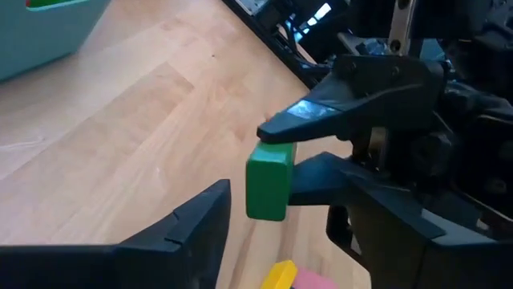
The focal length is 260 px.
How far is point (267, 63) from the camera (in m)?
0.53
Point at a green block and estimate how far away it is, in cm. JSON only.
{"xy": [269, 164], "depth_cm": 9.4}
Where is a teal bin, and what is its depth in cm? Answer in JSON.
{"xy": [45, 31], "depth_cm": 17.9}
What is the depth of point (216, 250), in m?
0.08
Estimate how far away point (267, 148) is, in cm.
10.4
